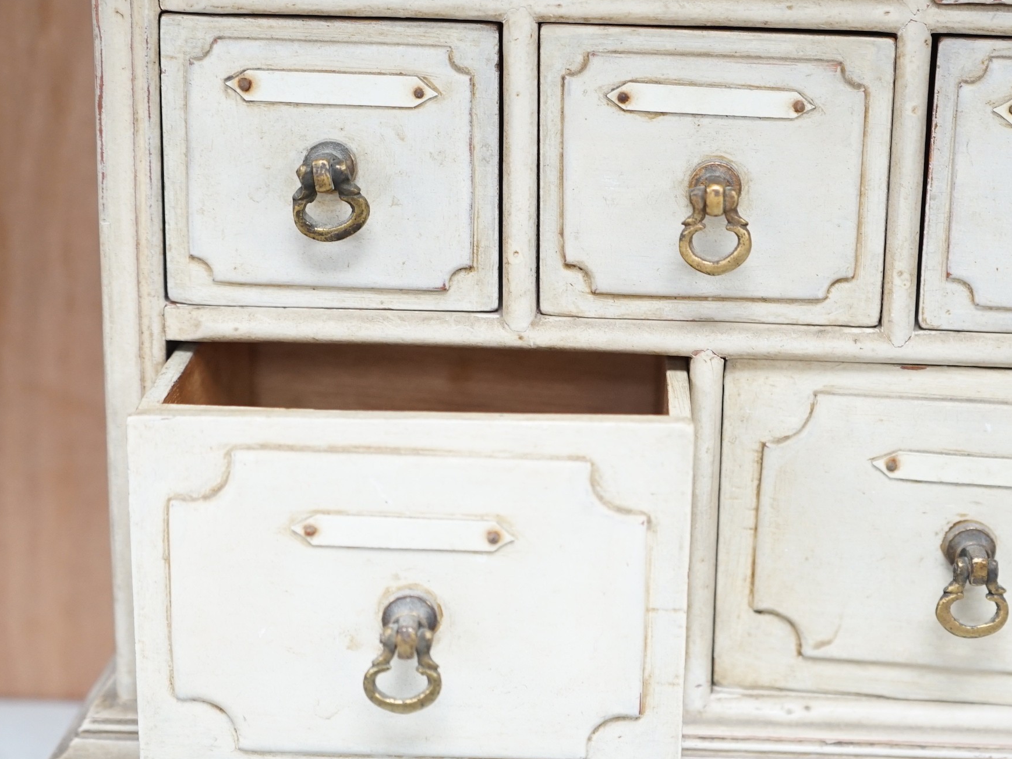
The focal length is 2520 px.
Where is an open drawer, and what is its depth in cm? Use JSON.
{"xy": [410, 563], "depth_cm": 58.5}
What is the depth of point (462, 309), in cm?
62.1
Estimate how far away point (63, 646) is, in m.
0.808
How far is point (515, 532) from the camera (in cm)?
58.3
